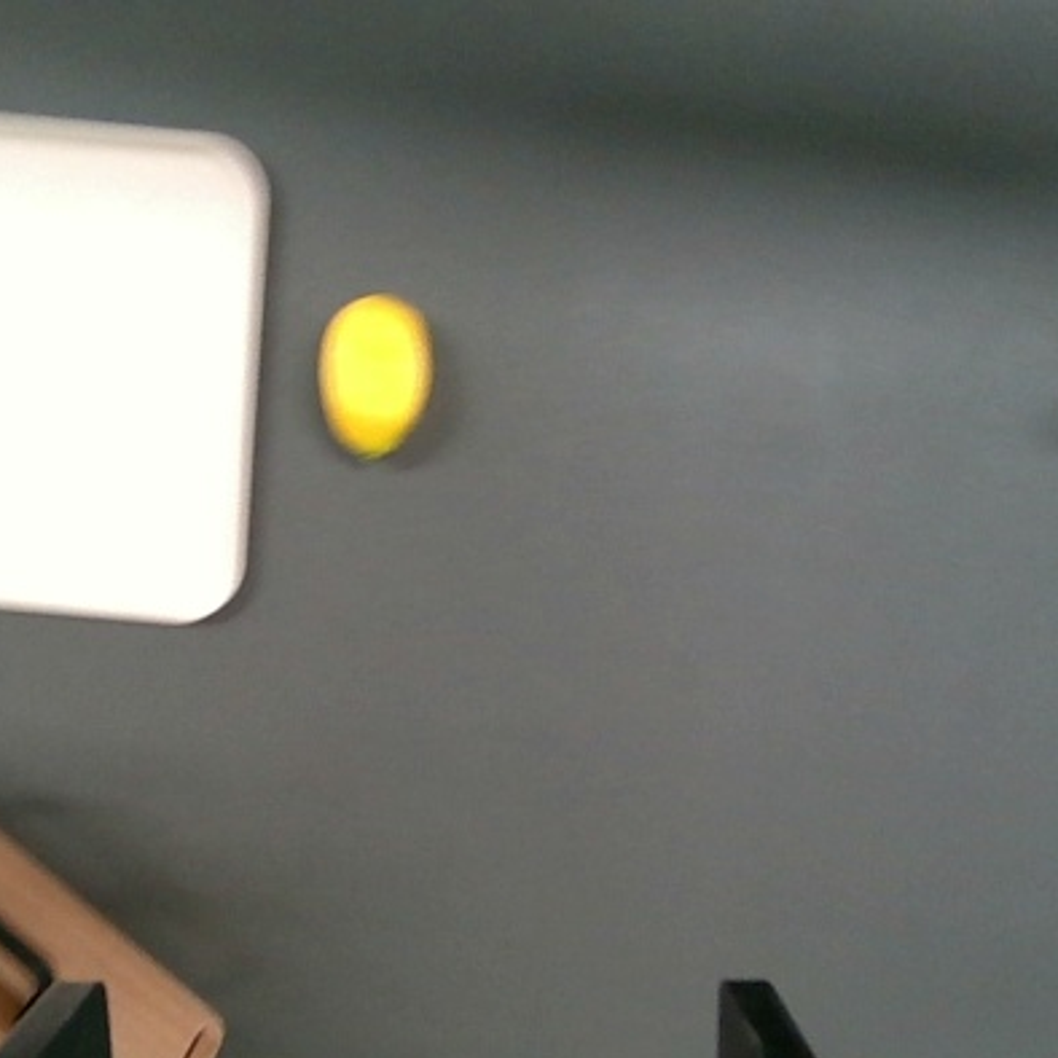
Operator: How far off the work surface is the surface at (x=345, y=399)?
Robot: 0.041m
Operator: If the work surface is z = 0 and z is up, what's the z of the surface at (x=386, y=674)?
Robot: 0.000m
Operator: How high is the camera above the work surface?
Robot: 0.609m
